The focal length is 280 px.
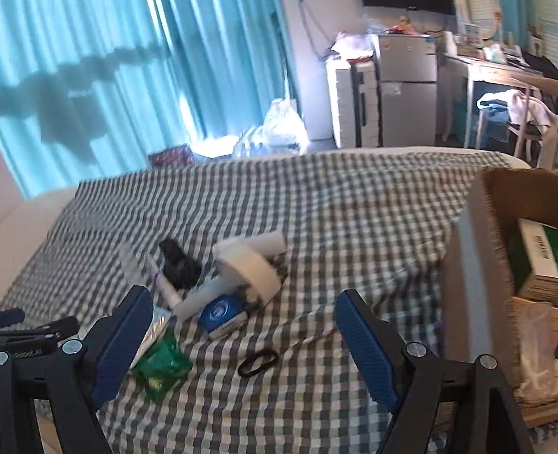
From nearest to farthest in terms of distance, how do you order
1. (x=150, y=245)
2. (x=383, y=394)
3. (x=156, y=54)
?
(x=383, y=394) < (x=150, y=245) < (x=156, y=54)

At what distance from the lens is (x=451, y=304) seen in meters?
0.237

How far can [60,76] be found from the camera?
81.5 cm

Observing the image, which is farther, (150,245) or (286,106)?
(286,106)

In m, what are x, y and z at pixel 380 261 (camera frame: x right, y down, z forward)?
(0.138, 0.046, 0.362)

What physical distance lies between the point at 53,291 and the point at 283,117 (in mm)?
1484

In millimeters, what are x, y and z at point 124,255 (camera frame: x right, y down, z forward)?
(-271, 53, 442)

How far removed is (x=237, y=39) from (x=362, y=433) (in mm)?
2243

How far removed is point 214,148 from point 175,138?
0.317m

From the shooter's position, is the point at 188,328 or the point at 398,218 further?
the point at 398,218

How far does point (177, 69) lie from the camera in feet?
6.063

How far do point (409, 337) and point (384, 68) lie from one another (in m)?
1.622

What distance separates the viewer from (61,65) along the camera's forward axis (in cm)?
81.6

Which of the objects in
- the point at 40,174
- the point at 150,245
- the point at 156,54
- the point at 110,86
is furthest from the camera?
the point at 156,54

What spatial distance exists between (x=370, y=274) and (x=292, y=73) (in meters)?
1.898

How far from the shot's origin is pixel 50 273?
433 mm

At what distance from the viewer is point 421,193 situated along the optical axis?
1.401 feet

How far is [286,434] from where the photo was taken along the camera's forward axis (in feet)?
0.711

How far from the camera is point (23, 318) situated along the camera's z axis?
0.215m

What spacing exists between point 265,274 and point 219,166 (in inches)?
13.01

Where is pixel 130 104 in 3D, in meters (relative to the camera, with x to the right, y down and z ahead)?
(-0.909, -0.765, 1.454)

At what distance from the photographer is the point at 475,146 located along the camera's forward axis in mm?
1521

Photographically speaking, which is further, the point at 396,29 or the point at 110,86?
the point at 396,29
